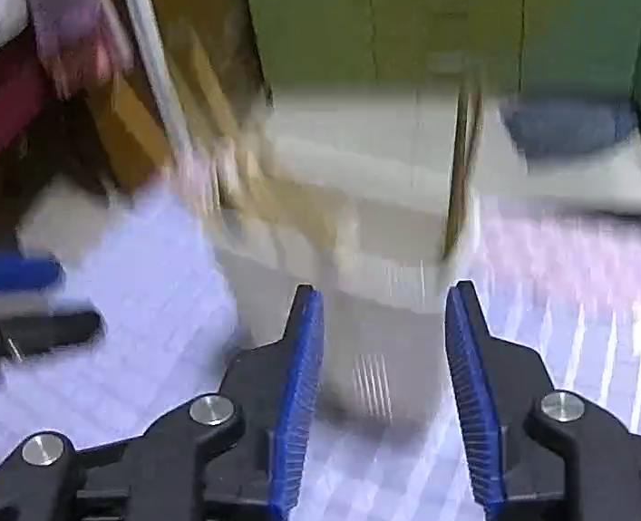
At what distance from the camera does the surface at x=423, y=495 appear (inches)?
Around 12.7 in.
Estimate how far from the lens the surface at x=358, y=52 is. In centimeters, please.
Around 171.4 cm.
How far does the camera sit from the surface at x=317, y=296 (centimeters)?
Around 12.4 cm.
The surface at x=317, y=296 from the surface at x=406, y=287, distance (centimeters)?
Around 12.1 cm.
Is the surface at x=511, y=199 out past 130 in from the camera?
No.
